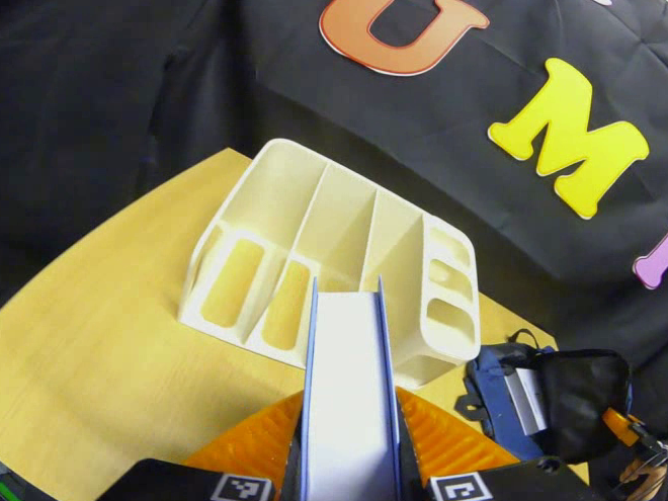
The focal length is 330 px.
[request] closer one? the spot at (529, 429) / the desk near (107, 367)
[reply] desk near (107, 367)
[request] What is the distance between the desk near (107, 367) and the spot at (114, 82), measured point to point? Give it in millimetres. Roughly is fine. Just the number.
[reply] 643
[request] Between the spot at (536, 331) and the spot at (234, 274), how far is it? Give it in millimetres. Roughly is fine. Just the number.
[reply] 832
[request] does the spot at (234, 274) sit further than 200 mm away from the lens
[reply] yep
